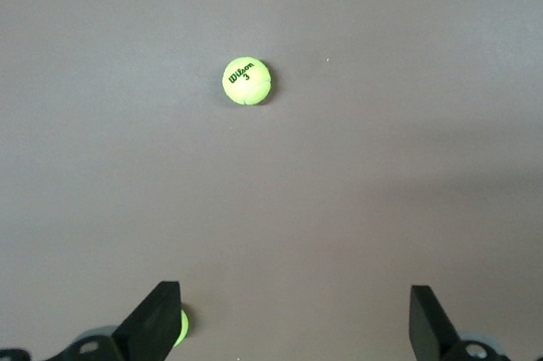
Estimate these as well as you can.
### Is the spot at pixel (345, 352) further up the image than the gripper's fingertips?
No.

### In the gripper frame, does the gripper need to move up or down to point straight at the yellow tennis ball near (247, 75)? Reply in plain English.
For pointing at the yellow tennis ball near (247, 75), the required vertical shift in the gripper's frame is up.

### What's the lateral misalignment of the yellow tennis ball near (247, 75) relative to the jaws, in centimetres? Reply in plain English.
The left/right gap between the gripper fingers and the yellow tennis ball near (247, 75) measures 9.2 cm to the left.

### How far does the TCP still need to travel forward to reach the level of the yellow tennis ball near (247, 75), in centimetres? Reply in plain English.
Along where the gripper points, the separation between its tips and the yellow tennis ball near (247, 75) is 39.4 cm.

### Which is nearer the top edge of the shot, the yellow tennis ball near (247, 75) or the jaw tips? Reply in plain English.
The yellow tennis ball near (247, 75) is closer to the top edge than the jaw tips.

